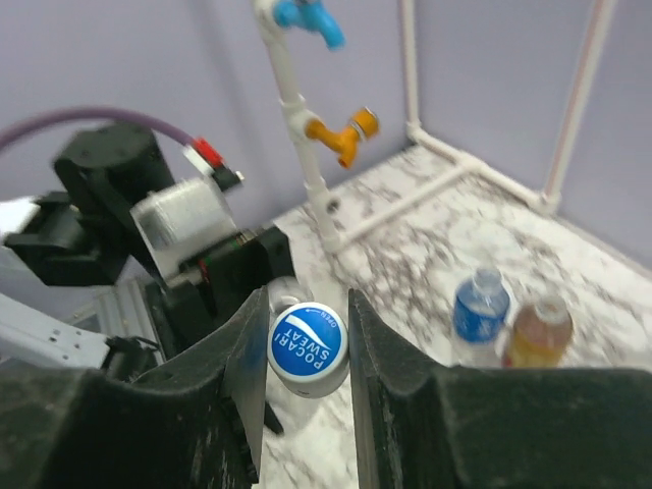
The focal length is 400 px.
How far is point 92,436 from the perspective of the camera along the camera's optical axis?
0.123ft

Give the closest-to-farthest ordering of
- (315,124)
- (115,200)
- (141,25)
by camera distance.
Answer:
1. (115,200)
2. (315,124)
3. (141,25)

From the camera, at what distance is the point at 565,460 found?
0.029m

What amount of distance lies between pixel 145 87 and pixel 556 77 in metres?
0.652

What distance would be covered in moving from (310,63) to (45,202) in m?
0.564

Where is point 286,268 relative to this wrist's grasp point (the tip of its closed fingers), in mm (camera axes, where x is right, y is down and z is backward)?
(-25, -4, -140)

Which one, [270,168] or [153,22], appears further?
[270,168]

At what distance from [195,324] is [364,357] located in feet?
0.624

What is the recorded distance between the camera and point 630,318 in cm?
59.6

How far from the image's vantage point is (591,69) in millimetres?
554

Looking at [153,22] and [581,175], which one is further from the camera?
[581,175]

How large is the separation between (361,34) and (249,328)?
81.4 centimetres

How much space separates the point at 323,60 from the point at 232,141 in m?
0.236

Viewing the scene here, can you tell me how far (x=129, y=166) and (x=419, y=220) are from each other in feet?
2.070

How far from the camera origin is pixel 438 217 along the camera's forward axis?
0.806m

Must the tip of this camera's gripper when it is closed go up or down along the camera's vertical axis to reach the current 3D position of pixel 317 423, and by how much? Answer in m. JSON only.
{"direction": "down", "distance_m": 0.235}

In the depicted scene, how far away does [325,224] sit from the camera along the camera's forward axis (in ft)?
2.362

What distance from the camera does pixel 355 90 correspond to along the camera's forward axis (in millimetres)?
850

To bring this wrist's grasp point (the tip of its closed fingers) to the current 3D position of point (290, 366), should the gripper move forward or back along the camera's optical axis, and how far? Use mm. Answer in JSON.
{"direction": "back", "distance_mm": 22}

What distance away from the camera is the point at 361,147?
94.9 centimetres

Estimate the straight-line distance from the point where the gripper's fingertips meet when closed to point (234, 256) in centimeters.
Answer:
13.4

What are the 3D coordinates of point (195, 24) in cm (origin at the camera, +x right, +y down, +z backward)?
(-21.1, -35.1, -62.3)

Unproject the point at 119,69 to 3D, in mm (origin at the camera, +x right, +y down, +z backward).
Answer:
(-320, -271, -603)

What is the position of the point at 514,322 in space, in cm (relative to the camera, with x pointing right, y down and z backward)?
(22.5, 9.1, -48.0)

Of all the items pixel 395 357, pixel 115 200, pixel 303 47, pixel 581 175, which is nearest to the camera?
pixel 395 357

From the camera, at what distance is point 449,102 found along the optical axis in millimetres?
857
